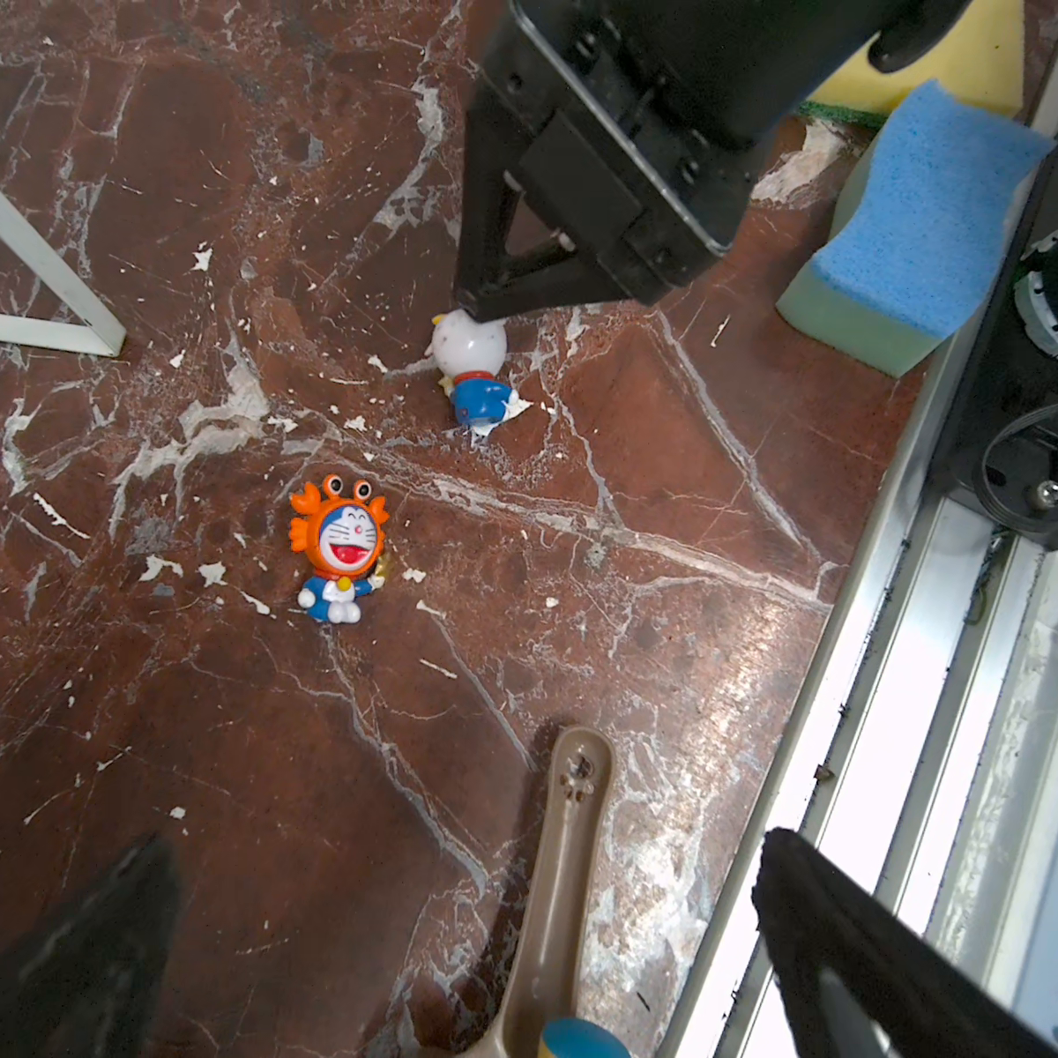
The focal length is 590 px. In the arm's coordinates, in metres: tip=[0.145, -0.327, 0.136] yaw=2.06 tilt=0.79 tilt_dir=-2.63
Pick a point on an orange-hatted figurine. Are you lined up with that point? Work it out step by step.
Orange-hatted figurine: at (337, 534)
Spot straight below the gripper: (466, 795)
Gap right in the image ≈ -0.046 m
Gap up in the image ≈ 0.083 m
Image right, in the arm's axes = (cos(yaw), sin(yaw)) = (cos(2.06), sin(2.06)) = (-0.470, 0.883)
Image up, in the arm's axes = (-sin(yaw), cos(yaw)) = (-0.883, -0.470)
Move = gap right × image right + gap up × image up = -0.046 × (-0.470, 0.883) + 0.083 × (-0.883, -0.470) = (-0.052, -0.080) m
Goal = tip + move = (0.145, -0.327) + (-0.052, -0.080) = (0.093, -0.407) m
Distance to move = √((-0.052)² + (-0.080)²) = 0.095 m
Lined up (within 0.02 m)? 0.095 ≥ 0.02, so no
